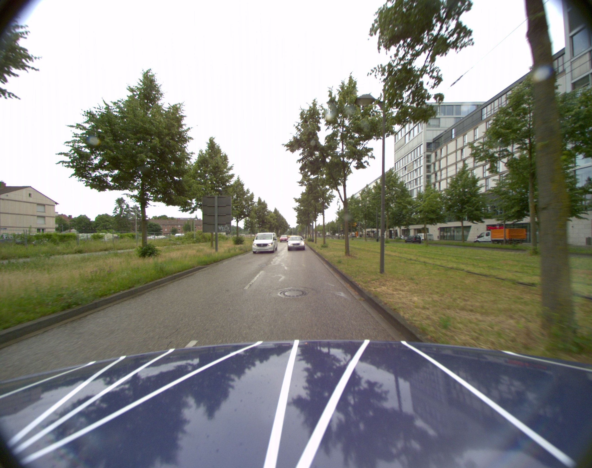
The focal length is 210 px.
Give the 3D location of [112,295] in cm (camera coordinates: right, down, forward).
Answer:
(-482, 153, 543)

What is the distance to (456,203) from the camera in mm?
31508

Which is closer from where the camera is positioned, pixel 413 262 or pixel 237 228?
pixel 413 262

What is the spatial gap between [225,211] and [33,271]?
412 inches

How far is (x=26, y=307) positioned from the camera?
4.20 meters

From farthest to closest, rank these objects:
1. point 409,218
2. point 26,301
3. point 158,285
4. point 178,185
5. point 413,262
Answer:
point 409,218 → point 178,185 → point 413,262 → point 158,285 → point 26,301

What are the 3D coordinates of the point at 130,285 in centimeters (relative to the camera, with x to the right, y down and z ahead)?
(-488, 143, 610)

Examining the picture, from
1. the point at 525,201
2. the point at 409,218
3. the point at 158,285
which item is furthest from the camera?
the point at 409,218

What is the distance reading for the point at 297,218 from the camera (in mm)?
53755

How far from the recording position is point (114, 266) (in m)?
9.10

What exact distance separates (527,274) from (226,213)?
1726 cm

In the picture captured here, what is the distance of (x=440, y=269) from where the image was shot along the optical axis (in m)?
8.57

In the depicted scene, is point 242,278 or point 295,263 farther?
point 295,263

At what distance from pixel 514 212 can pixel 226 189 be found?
31965 mm

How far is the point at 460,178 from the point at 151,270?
4095cm

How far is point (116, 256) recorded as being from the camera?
43.2 feet

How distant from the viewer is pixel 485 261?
1053 centimetres

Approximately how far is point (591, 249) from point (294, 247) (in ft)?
80.7

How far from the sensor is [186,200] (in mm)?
12503

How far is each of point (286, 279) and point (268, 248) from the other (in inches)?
412

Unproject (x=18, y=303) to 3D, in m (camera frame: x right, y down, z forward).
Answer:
(-5.73, 1.38, 4.28)

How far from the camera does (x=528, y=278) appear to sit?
6.55m

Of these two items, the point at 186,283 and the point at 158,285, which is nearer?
the point at 158,285
